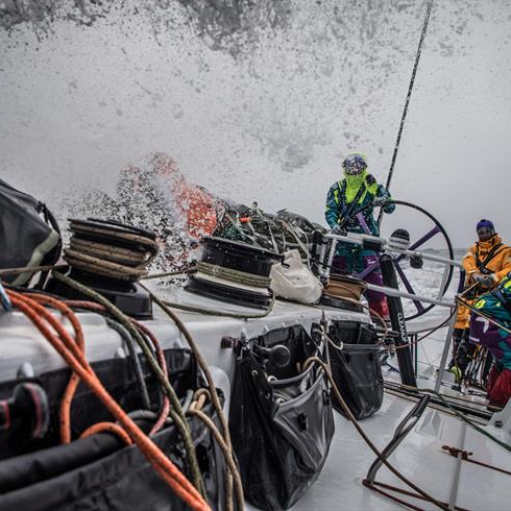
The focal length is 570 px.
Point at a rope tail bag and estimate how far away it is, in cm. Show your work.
Pixel: (356, 366)
Edges: (347, 320), (366, 417)
Size in the image = √((366 - 347)² + (417 - 320)²) = 99 px
Physical size ≈ 49.7 cm
Depth = focal length · physical size / size in the image = 570 · 49.7 / 99 = 286.2 cm
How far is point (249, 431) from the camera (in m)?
1.750
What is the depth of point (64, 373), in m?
1.082
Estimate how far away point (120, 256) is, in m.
1.506
